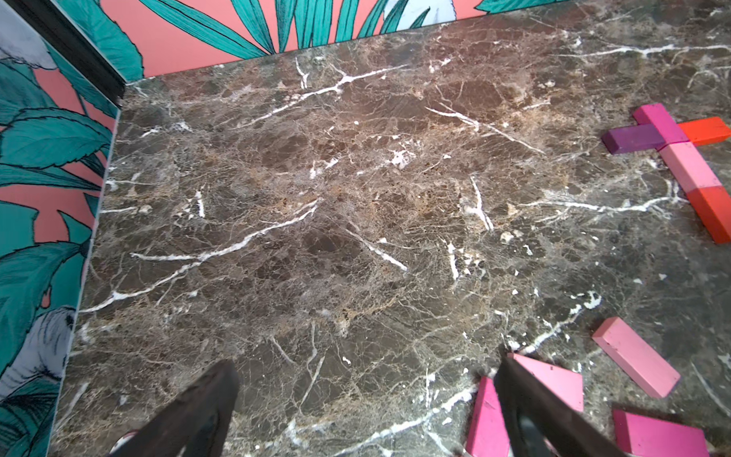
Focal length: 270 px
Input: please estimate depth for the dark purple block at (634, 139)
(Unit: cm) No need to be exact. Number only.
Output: 34
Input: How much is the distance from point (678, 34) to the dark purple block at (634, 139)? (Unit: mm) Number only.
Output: 268
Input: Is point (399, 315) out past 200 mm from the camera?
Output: yep
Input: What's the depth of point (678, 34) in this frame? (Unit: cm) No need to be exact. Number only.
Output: 43
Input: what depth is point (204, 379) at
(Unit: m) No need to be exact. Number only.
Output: 0.08
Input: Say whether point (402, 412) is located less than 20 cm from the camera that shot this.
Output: nope
